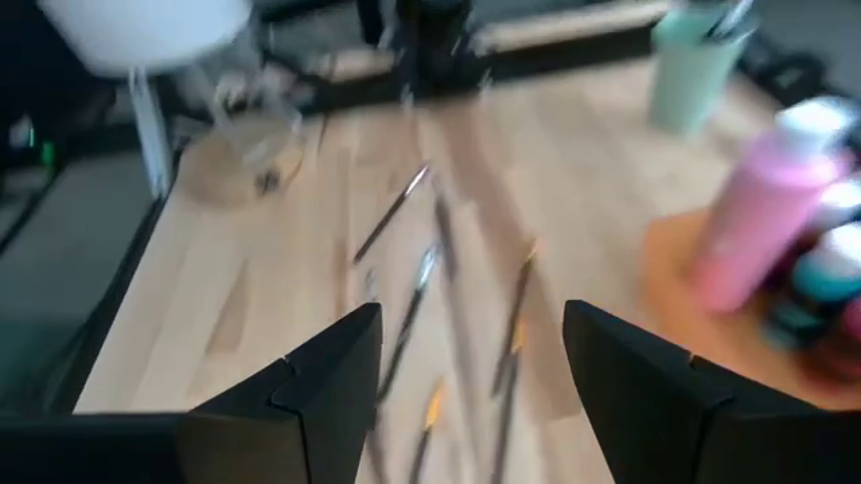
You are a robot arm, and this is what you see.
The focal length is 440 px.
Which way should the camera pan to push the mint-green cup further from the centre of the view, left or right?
Left.
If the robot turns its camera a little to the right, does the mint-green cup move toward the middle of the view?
Yes.
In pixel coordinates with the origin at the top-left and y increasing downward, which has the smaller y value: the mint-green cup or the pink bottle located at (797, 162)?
The mint-green cup.
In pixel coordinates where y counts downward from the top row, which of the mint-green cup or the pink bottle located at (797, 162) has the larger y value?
The pink bottle.
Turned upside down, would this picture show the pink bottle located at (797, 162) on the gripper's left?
Yes.
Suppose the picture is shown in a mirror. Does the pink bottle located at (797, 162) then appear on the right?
No.
